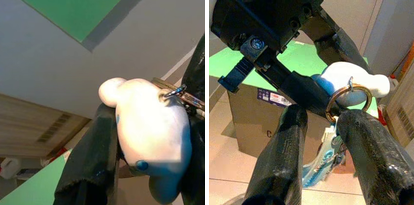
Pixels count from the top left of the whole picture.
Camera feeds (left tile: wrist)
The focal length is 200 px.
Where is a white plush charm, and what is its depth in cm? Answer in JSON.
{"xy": [150, 131], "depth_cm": 6.3}
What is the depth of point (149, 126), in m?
0.063
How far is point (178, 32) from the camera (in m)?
0.796
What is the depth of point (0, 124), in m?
0.872
